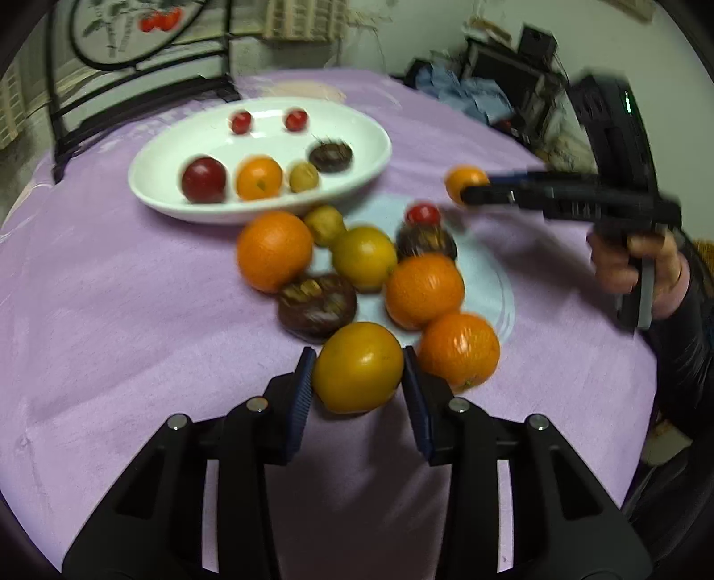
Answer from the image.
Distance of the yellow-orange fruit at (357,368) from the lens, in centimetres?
Approximately 9.9 cm
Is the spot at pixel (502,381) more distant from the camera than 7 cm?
Yes
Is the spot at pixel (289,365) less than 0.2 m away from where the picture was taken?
Yes
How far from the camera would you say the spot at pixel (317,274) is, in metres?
Approximately 0.148 m
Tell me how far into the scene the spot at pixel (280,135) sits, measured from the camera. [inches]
Approximately 11.0 in
